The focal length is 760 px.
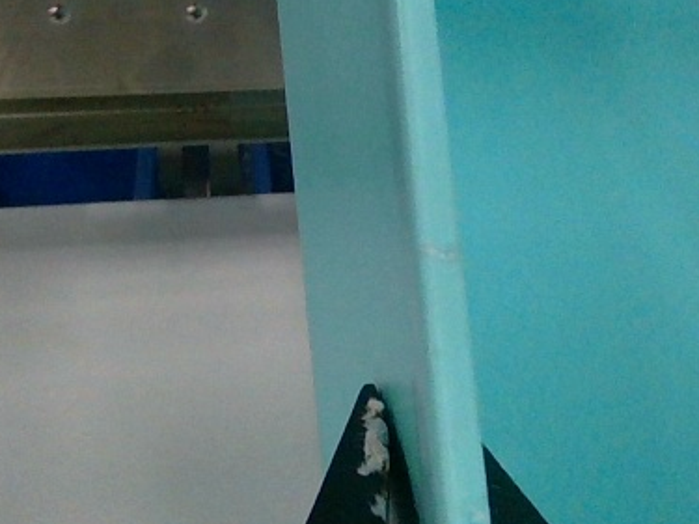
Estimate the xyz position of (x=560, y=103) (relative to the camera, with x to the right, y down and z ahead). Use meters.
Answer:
(0.053, -0.040, 0.189)

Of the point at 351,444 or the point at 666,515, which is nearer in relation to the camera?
the point at 351,444

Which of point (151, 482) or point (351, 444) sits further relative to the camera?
point (151, 482)

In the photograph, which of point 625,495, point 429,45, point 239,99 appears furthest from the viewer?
point 239,99

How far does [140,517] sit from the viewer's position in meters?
0.352

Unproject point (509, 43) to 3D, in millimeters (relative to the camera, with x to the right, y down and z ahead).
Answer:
(40, -55, 188)

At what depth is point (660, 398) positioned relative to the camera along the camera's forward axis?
181mm

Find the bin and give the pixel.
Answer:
(651, 150)

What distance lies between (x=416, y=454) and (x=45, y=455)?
337mm

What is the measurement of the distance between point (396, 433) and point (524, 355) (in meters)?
0.097

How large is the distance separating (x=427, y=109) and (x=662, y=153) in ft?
0.498

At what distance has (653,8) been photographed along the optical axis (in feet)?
0.660

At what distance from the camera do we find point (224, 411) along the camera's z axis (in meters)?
0.391

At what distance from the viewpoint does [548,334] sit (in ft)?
0.579

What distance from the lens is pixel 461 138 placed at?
0.180 meters

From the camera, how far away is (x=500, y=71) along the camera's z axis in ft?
0.610

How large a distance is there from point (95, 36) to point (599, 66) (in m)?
0.218

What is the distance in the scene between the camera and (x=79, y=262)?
0.434 meters
